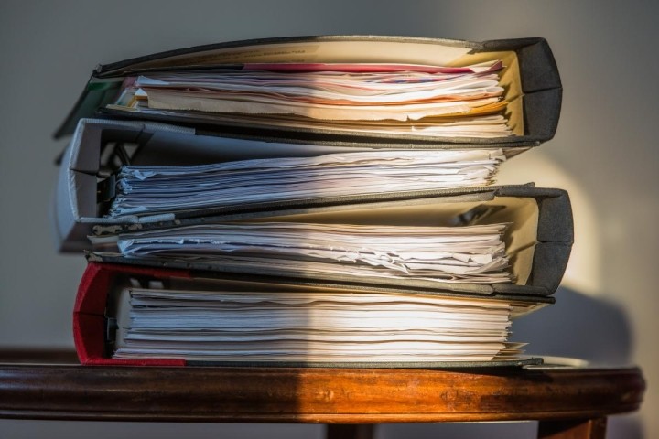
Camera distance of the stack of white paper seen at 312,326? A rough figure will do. From the viewpoint of this photo, the stack of white paper seen at 312,326 is 627mm away.
